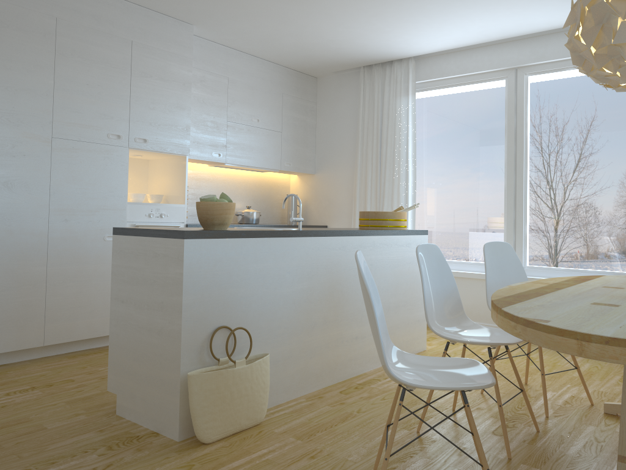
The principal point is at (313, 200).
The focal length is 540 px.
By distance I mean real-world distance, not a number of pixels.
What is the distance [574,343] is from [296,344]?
6.07 feet

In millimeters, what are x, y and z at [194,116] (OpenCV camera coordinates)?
(-1103, -781, 5020)

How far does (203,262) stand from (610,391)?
2.61 m

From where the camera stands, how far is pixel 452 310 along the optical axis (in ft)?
9.37

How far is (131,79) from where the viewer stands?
4.29 metres

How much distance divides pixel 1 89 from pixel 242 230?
206 centimetres

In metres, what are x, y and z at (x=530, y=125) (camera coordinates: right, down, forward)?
(2.00, -0.69, 4.96)

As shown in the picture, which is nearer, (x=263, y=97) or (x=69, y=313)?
(x=69, y=313)

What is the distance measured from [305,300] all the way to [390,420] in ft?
3.60

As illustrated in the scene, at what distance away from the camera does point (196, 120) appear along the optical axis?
5042 mm

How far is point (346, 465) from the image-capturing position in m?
2.24

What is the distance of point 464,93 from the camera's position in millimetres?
5369

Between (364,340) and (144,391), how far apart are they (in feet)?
5.02

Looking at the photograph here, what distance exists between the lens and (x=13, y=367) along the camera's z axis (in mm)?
3558

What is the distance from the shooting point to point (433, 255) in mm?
2874

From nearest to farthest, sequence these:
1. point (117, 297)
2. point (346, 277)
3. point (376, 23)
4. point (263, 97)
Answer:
point (117, 297), point (346, 277), point (376, 23), point (263, 97)

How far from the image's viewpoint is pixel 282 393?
298cm

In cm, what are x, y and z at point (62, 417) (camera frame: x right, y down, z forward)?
(-125, 108, 271)

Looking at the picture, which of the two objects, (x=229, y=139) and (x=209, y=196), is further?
(x=229, y=139)

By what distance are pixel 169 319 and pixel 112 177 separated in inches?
78.7

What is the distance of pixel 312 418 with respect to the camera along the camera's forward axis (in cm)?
276

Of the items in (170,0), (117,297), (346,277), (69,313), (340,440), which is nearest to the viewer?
(340,440)

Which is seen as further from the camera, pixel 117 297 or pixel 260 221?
pixel 260 221
